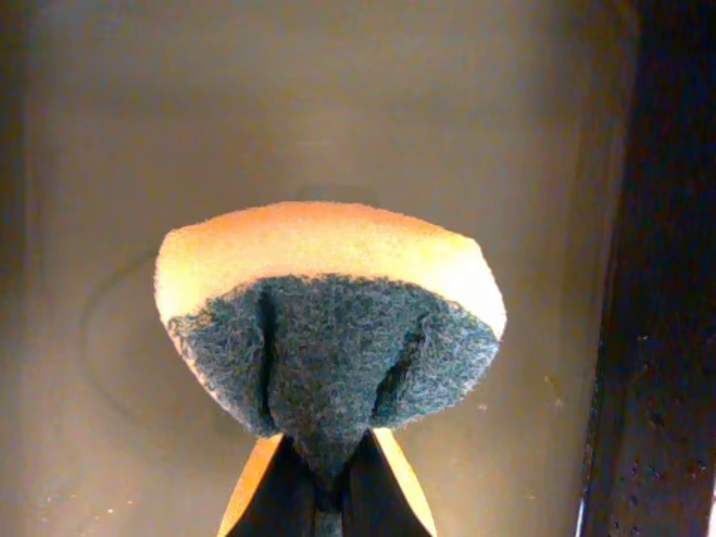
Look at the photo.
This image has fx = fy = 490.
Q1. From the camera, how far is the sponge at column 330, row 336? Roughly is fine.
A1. 7 centimeters

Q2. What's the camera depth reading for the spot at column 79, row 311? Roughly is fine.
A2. 13 centimeters

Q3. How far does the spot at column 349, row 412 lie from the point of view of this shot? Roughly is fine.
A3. 7 centimeters

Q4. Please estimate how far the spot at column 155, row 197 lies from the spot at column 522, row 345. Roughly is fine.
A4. 11 centimeters

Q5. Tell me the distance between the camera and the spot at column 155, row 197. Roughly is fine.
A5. 13 centimeters

